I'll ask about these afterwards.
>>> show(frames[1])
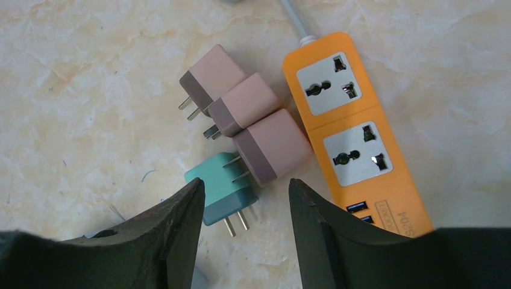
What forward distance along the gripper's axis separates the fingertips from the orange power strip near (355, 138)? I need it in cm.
approx. 3.0 cm
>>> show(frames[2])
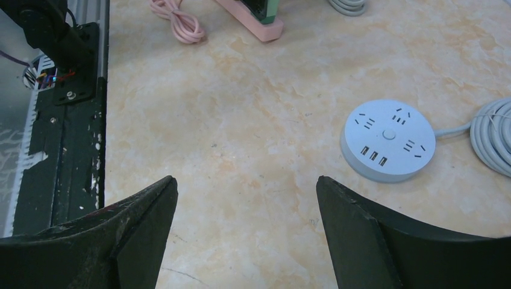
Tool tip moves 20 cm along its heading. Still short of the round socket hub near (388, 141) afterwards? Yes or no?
no
